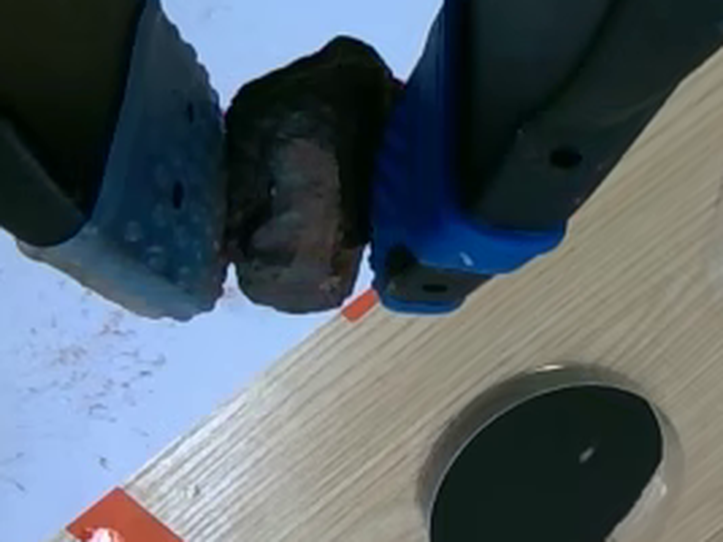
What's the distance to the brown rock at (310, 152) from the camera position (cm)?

14.3 centimeters

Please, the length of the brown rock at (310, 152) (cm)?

3.7 centimeters

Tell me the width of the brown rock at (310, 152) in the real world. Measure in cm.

2.0 centimeters

